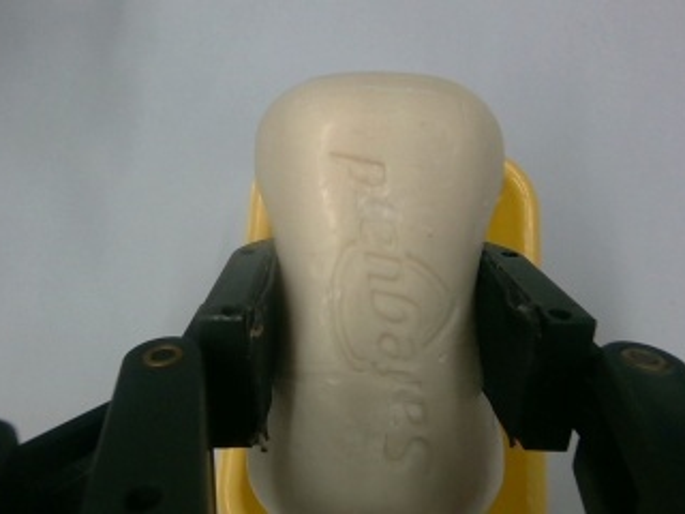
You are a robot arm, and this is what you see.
Where in the image do you see a white soap bar, and how far from the camera (in centimeters)? Not visible? Then just say "N/A".

column 382, row 281, 7 centimetres

